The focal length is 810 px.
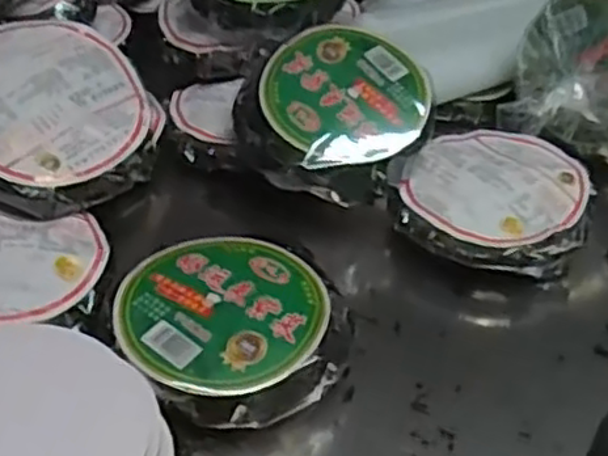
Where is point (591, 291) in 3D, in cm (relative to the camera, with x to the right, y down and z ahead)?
(28.9, 6.4, 81.2)

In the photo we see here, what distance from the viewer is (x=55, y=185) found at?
573 mm

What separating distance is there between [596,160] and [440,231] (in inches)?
8.66

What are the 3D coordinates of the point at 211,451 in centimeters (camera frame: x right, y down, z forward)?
(-5.7, 13.9, 50.7)

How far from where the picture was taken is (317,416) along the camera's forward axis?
54.0 centimetres

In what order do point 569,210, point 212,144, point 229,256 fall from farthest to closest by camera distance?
point 212,144 > point 569,210 > point 229,256

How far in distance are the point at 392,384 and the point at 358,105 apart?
0.747ft

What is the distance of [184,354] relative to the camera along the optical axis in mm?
505

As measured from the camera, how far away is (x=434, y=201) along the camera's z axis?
648 mm

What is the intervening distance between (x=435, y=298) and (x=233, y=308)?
0.192 metres

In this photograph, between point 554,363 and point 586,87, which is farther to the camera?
point 586,87

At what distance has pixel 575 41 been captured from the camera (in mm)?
710

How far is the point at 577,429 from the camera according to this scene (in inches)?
20.82

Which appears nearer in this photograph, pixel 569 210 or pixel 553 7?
pixel 569 210

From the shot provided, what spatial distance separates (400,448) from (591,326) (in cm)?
19.2

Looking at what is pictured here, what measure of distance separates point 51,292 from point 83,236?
0.058m

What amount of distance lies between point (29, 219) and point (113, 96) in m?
0.113

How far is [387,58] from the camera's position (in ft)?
2.236

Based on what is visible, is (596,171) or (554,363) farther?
(596,171)

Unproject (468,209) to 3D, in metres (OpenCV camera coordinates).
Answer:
(0.130, -0.015, 0.639)

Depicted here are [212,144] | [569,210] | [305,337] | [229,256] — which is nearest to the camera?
[305,337]

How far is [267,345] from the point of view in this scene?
0.509 metres

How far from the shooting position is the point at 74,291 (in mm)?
534
